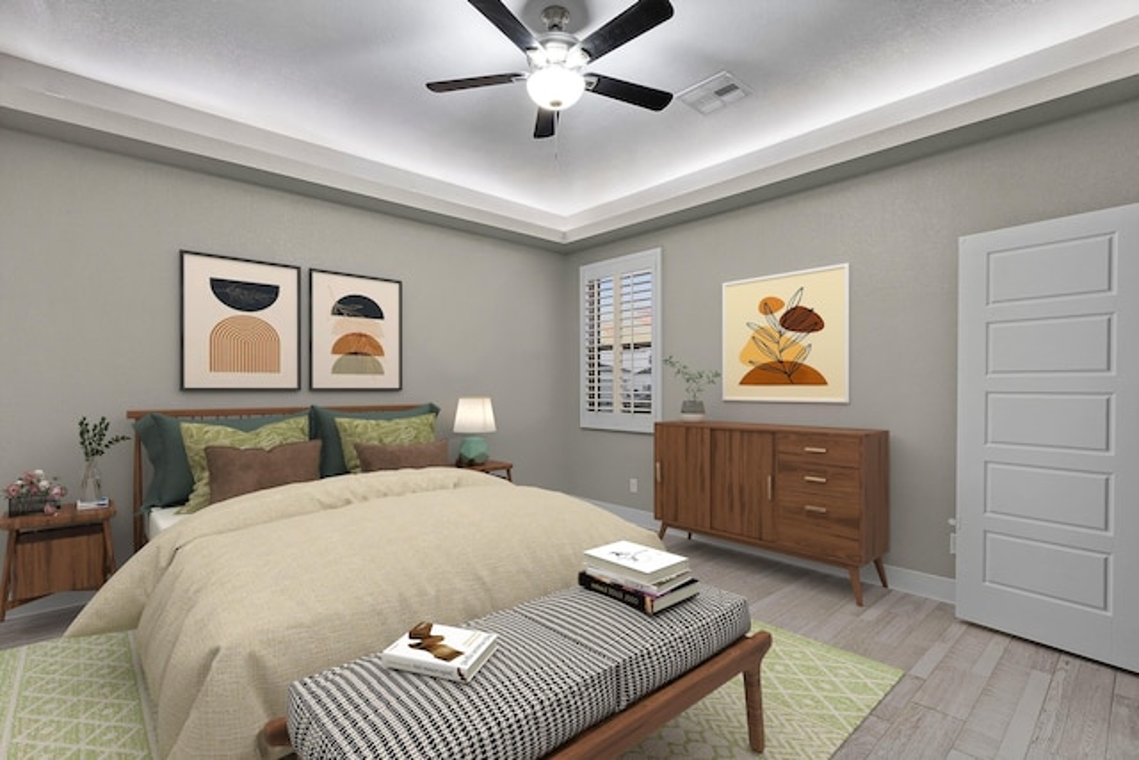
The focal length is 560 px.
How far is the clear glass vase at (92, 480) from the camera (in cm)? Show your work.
Edges: (97, 457), (90, 503)
True span ~ 23.3 cm
Span in pixels = sqrt((97 - 90)**2 + (503 - 457)**2) = 47 px
Depth = focal length * true span / span in pixels = 560 * 23.3 / 47 = 277.6 cm
